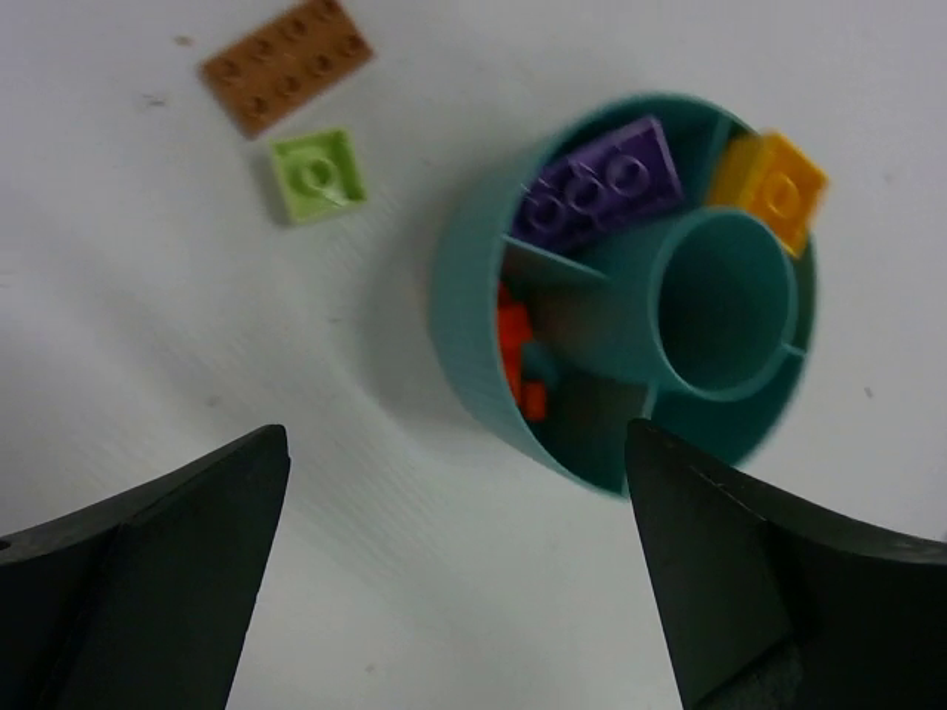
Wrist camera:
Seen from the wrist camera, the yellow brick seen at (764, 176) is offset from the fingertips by 0.107 metres right.
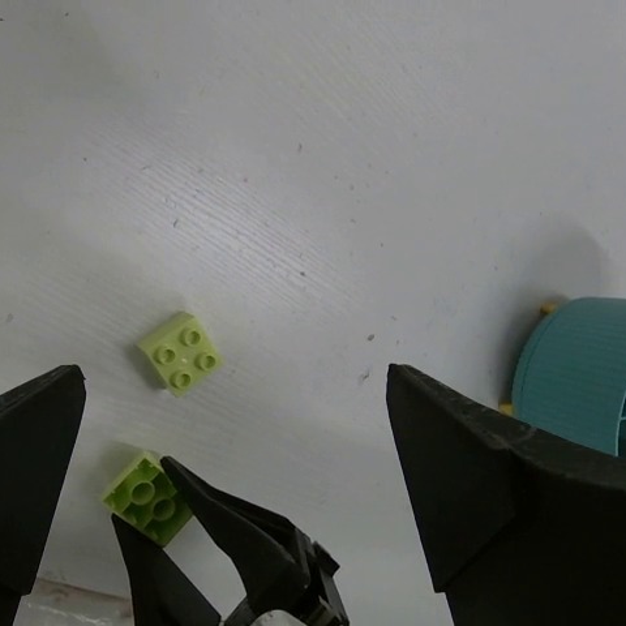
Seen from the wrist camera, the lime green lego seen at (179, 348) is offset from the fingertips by 0.031 metres left.
